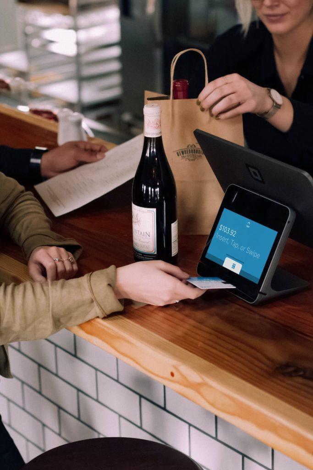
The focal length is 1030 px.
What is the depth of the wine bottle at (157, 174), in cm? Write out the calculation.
Opposite edges: (152, 104), (156, 260)
True size ~ 29.6 cm
Size in pixels = sqrt((156 - 152)**2 + (260 - 104)**2) = 156 px
Depth = focal length * true size / size in pixels = 1030 * 29.6 / 156 = 195.4 cm
